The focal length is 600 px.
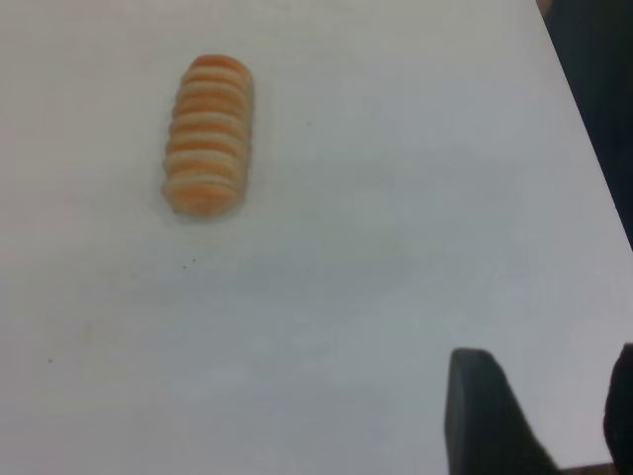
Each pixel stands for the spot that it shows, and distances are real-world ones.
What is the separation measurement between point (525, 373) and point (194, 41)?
15.82 inches

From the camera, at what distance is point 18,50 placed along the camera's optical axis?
1.797ft

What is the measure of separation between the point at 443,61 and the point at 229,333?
12.46 inches

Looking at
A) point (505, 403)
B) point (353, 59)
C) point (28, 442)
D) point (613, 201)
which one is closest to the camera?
point (505, 403)

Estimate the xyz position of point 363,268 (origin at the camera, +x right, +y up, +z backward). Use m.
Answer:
(0.040, -0.020, -0.459)

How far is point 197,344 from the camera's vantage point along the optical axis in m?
0.429

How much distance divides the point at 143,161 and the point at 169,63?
0.348 feet

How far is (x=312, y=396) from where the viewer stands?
415 millimetres

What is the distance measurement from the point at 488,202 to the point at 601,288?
0.106 metres

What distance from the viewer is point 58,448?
15.58 inches

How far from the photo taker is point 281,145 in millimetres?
509

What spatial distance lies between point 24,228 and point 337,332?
10.01 inches

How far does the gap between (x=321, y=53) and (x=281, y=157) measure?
0.120 metres

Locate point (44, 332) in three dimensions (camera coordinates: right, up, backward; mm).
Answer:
(-190, -64, -431)

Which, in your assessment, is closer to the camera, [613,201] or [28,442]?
[28,442]

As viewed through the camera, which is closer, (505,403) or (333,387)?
(505,403)

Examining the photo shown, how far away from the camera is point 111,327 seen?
1.424 ft

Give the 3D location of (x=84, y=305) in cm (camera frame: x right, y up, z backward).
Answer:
(-16.5, -4.6, -44.1)

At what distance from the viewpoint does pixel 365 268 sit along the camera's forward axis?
459mm

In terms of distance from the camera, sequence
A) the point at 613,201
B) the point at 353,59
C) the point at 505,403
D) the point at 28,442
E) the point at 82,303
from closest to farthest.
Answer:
1. the point at 505,403
2. the point at 28,442
3. the point at 82,303
4. the point at 613,201
5. the point at 353,59

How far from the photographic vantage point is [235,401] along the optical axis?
412 millimetres

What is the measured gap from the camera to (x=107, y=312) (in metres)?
0.439

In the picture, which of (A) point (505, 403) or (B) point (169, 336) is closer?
(A) point (505, 403)
